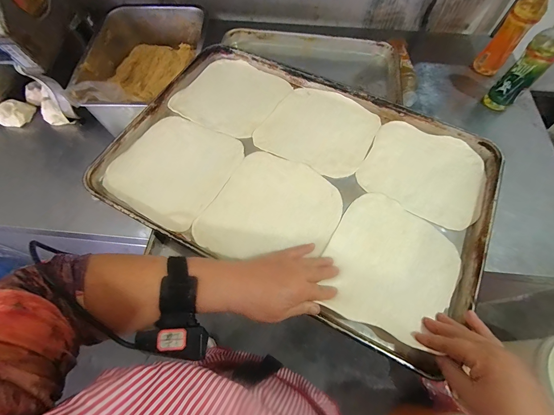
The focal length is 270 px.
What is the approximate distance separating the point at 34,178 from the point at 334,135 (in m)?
0.792

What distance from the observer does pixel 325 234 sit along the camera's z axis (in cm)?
41.9

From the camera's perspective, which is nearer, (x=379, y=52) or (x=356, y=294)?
(x=356, y=294)

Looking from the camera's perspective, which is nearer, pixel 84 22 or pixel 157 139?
pixel 157 139

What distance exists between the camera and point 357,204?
1.447 ft

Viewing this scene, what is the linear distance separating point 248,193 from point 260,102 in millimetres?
203

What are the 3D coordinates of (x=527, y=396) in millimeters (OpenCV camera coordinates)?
(225, 170, 245)

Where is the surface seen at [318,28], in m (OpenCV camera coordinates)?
(0.143, -0.613, 0.933)

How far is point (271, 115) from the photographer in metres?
0.520

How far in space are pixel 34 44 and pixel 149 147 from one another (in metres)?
0.322

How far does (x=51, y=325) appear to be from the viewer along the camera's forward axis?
0.769 feet

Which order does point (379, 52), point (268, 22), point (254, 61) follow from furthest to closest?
point (268, 22), point (379, 52), point (254, 61)

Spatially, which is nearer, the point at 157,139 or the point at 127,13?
the point at 157,139

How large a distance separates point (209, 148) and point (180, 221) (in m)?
0.145

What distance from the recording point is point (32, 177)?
731 millimetres

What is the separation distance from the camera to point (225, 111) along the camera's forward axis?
529 millimetres

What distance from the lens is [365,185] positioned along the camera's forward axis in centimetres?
46.0

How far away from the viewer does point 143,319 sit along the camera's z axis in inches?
11.18

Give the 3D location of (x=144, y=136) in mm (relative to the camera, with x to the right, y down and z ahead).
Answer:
(-242, -130, 498)

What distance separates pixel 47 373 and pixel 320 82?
0.561 m

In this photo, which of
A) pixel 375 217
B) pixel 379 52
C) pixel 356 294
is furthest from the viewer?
pixel 379 52

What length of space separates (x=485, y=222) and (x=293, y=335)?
39.29 inches

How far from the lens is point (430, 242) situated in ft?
1.345
